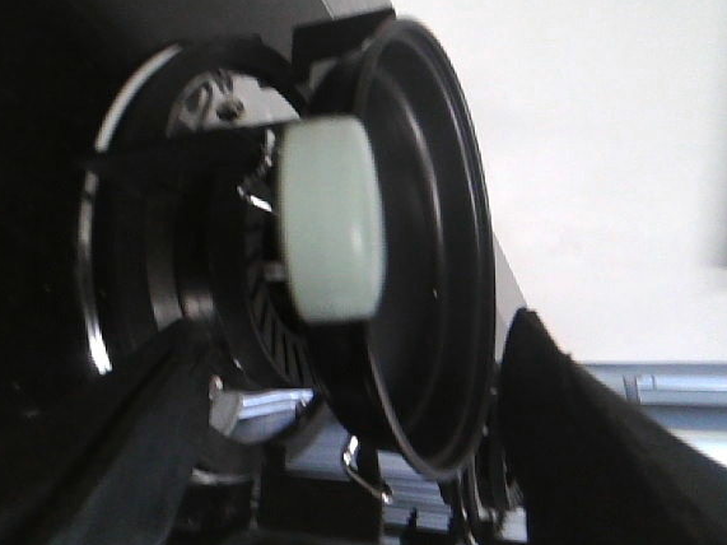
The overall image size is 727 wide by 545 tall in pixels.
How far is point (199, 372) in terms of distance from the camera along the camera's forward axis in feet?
0.335

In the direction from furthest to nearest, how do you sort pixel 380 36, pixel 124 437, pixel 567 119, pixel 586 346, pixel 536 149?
pixel 586 346
pixel 536 149
pixel 567 119
pixel 380 36
pixel 124 437

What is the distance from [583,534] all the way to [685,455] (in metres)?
0.019

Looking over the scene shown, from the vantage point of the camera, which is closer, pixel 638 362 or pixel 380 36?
pixel 380 36

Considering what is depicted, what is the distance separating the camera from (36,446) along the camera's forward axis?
7.4cm

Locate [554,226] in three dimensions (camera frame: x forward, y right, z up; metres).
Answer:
(0.753, 0.230, 0.056)

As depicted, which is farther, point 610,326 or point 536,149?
point 610,326

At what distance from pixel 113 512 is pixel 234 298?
5.13 inches

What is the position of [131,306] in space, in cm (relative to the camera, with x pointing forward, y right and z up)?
(18.6, -6.8, -1.0)

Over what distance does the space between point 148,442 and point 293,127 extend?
0.047 m

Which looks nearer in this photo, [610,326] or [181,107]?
[181,107]

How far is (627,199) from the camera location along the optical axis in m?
0.679

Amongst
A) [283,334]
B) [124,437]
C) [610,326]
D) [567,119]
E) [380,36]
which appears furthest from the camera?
[610,326]

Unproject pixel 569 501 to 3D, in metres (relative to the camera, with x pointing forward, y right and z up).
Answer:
(0.091, 0.029, -0.032)

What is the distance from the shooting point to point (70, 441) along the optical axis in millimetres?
74

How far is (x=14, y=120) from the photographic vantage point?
0.553ft

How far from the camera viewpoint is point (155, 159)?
0.162 metres

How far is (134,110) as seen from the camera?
196 millimetres

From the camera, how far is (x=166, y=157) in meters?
0.160

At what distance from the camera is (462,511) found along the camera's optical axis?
0.545 meters

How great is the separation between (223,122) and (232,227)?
0.058 m

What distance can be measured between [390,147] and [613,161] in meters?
0.429

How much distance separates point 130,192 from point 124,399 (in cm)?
11.5
